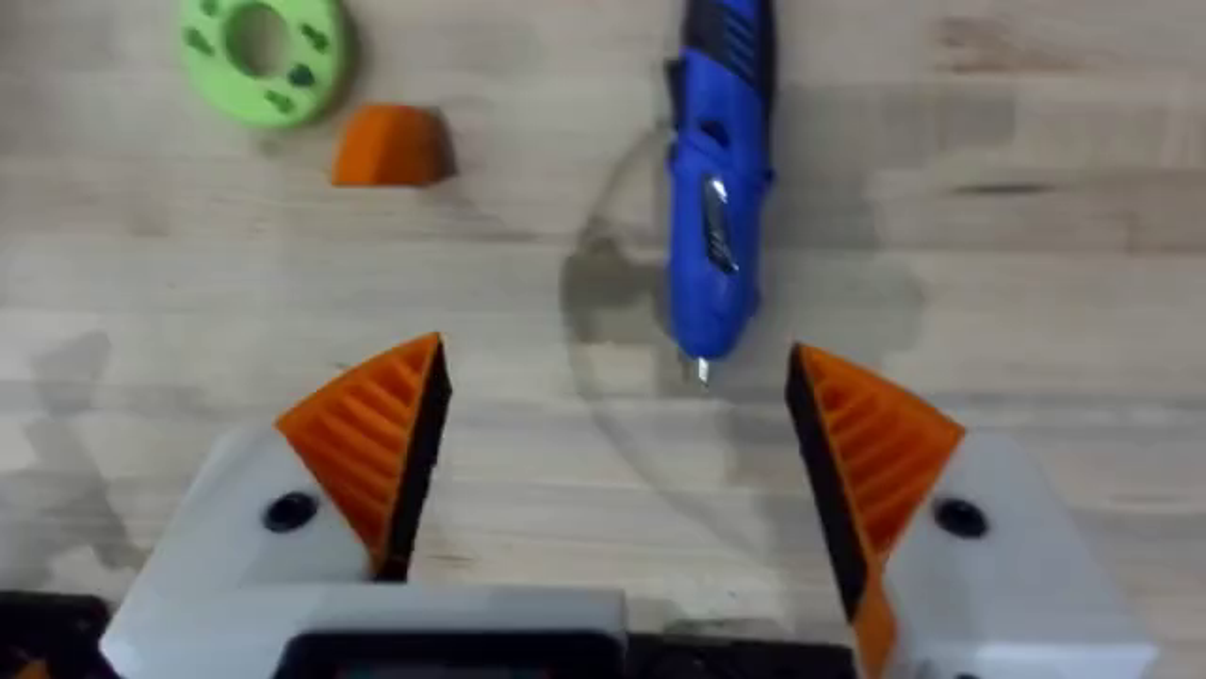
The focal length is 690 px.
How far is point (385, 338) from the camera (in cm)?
41.1
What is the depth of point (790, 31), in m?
0.358
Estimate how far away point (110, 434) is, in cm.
44.0
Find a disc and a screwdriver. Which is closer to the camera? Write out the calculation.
Disc: pixel (266, 53), depth ≈ 37.8 cm
Screwdriver: pixel (718, 180), depth ≈ 33.6 cm
Comparison: 33.6 < 37.8
Closer to the camera: screwdriver
